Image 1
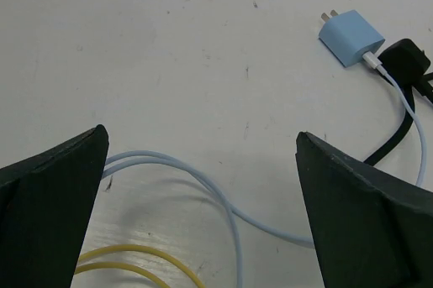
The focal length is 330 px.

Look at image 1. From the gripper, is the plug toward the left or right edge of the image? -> Right
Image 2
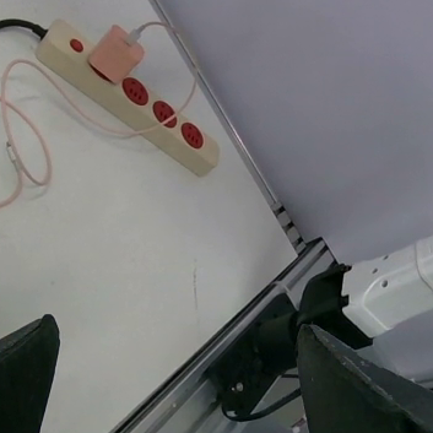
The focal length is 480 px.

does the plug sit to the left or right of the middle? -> Left
